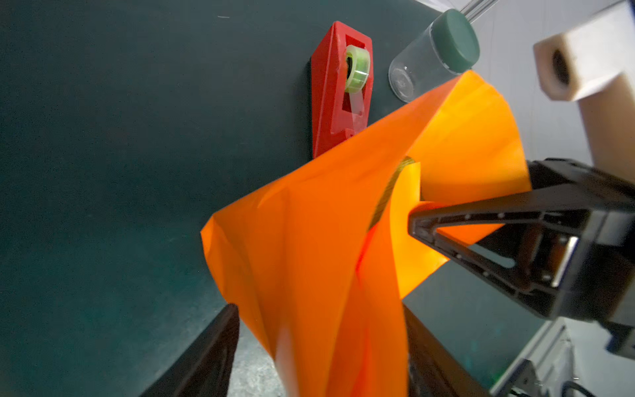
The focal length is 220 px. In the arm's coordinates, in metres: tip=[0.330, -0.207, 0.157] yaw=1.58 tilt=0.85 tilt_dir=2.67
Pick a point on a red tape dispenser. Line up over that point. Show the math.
Red tape dispenser: at (329, 103)
Where the gripper would land: (242, 283)
Gap right in the image ≈ 0.076 m
Gap up in the image ≈ 0.186 m
Image right, in the arm's axes = (cos(yaw), sin(yaw)) = (cos(1.58), sin(1.58)) = (-0.009, 1.000)
Image up, in the arm's axes = (-sin(yaw), cos(yaw)) = (-1.000, -0.009)
Move = gap right × image right + gap up × image up = 0.076 × (-0.009, 1.000) + 0.186 × (-1.000, -0.009) = (-0.187, 0.074) m
Goal = tip + move = (0.330, -0.207) + (-0.187, 0.074) = (0.143, -0.133) m
Distance to move = √((-0.187)² + 0.074²) = 0.201 m
Already lined up (within 0.02 m)? 0.201 ≥ 0.02, so no
